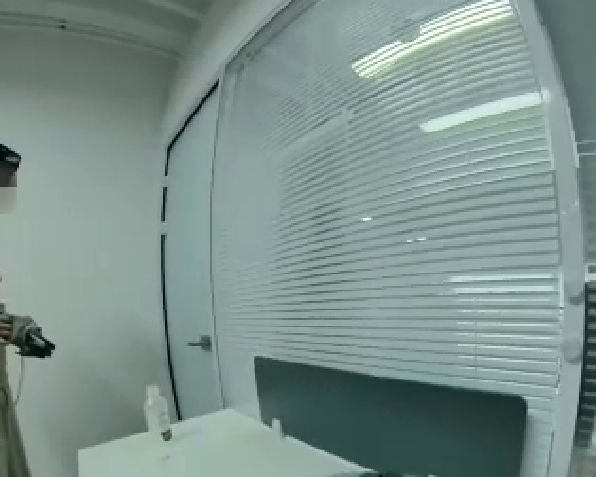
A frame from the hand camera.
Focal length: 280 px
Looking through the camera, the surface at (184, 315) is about 63 in away.
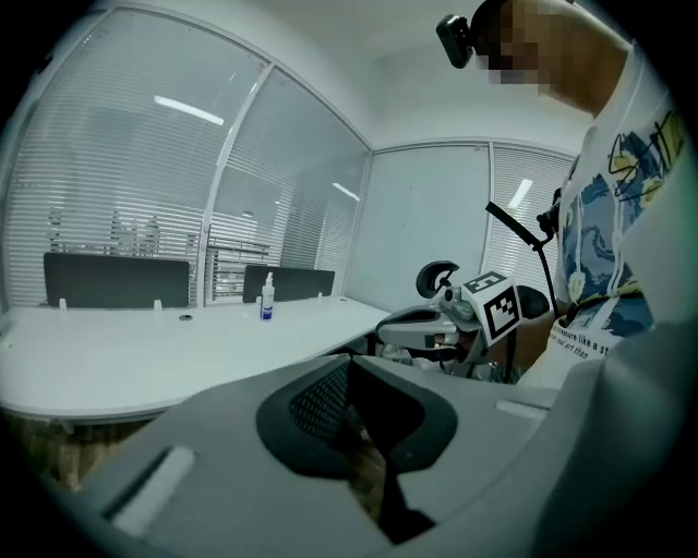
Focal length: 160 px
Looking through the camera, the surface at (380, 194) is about 61 in away.
